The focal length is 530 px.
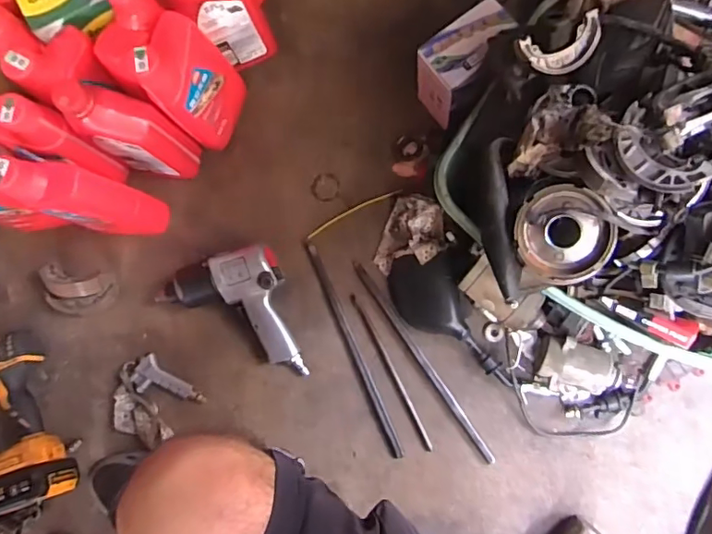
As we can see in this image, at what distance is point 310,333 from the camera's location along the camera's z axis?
0.82 meters

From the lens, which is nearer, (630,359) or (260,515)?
(260,515)

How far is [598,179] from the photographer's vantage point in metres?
0.52

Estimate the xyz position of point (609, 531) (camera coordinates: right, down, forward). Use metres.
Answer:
(0.352, 0.368, 0.722)

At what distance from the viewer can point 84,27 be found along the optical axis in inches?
28.38

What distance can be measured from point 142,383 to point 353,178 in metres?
0.45

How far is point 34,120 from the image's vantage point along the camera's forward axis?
26.75 inches

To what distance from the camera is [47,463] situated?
763 millimetres

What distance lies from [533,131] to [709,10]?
33.4cm

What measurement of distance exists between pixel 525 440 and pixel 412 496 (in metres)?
0.18

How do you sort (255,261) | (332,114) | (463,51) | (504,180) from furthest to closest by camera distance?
(332,114), (255,261), (463,51), (504,180)

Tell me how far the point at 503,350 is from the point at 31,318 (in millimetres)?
726

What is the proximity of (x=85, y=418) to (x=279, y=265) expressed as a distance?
1.224ft

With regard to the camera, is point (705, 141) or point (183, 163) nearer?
point (705, 141)

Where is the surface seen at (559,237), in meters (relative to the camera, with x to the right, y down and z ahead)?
(0.215, -0.031, 0.551)

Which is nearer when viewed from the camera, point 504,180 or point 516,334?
point 504,180

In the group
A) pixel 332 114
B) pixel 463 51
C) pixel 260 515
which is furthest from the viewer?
pixel 332 114

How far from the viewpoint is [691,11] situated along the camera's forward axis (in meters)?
0.66

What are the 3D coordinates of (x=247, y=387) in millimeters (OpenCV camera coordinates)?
(-164, 182, 816)

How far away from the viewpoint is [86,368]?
84.6 centimetres

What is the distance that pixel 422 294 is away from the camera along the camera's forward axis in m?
0.76

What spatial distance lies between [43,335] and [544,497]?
2.600 ft

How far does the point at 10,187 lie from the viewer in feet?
2.16
